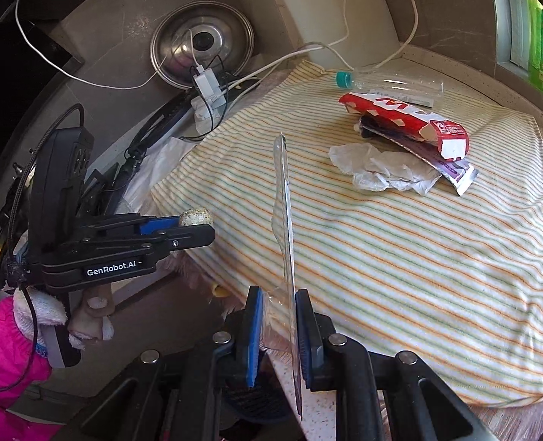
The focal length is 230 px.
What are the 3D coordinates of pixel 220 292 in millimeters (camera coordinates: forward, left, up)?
(244, 57, -79)

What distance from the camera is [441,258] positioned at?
0.500 ft

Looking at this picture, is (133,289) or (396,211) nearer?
(396,211)

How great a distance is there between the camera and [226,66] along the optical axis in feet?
1.892

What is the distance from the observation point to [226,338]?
75 mm

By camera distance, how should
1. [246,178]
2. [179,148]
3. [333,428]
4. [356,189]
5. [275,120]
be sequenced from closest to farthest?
1. [333,428]
2. [356,189]
3. [246,178]
4. [275,120]
5. [179,148]

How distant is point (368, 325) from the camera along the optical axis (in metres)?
0.146

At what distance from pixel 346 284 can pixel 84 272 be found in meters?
0.185

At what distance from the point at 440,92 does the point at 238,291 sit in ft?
1.288

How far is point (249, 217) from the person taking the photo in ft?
0.868

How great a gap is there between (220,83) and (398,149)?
20.99 inches

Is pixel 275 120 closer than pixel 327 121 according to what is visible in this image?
No

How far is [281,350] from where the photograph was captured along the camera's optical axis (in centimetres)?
18.1

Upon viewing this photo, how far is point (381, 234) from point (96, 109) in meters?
0.832

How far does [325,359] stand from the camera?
0.067 m

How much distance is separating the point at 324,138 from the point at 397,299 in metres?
0.236

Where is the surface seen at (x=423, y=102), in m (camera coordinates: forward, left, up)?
(0.293, -0.249, 0.199)

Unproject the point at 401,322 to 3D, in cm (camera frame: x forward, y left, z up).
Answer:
(13.8, -9.3, -7.2)

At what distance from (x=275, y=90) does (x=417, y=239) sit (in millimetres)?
416

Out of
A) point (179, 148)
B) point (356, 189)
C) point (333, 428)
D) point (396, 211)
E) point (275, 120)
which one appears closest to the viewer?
point (333, 428)

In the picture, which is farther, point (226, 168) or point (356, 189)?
point (226, 168)

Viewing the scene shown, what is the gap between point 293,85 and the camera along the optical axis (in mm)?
443

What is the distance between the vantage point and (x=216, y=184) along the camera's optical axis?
0.315m
